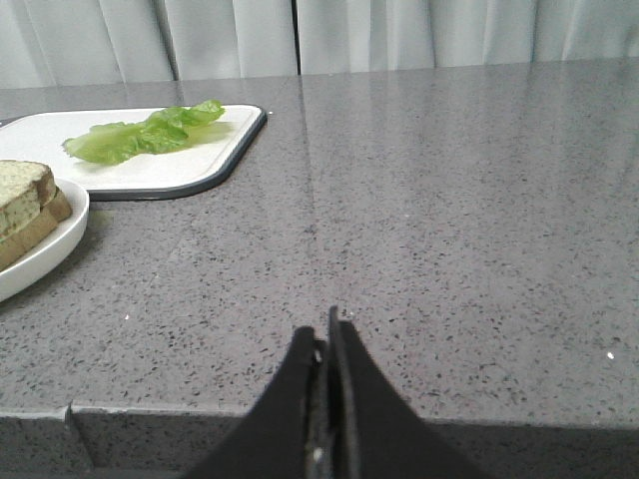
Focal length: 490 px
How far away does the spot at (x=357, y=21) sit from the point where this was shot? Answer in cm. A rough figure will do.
about 70cm

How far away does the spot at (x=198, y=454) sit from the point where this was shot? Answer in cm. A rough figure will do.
about 21cm

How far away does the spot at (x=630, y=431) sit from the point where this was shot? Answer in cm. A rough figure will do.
about 18cm

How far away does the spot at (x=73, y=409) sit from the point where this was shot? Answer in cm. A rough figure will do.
about 21cm

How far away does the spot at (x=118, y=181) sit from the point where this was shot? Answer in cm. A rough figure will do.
about 40cm

